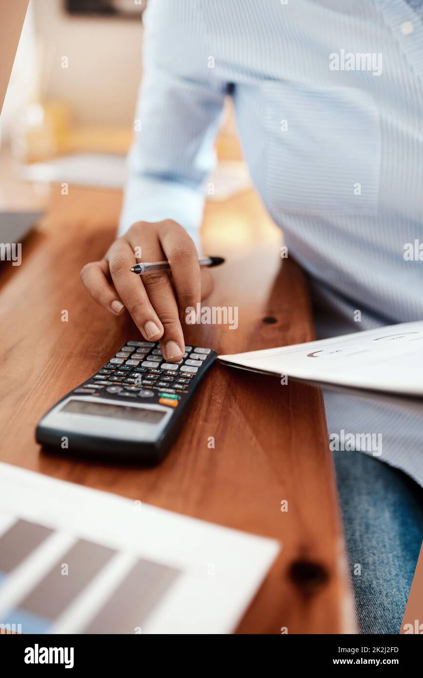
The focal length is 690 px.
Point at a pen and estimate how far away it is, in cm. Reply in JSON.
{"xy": [167, 266], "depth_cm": 58.0}
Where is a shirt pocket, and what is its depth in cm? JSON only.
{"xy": [321, 150], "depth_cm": 70.0}
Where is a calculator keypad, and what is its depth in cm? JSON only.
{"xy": [146, 373], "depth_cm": 50.3}
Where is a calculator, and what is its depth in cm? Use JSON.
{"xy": [127, 406], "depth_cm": 45.7}
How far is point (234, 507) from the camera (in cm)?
40.8
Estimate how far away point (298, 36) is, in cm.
69.2
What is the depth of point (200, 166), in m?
0.87
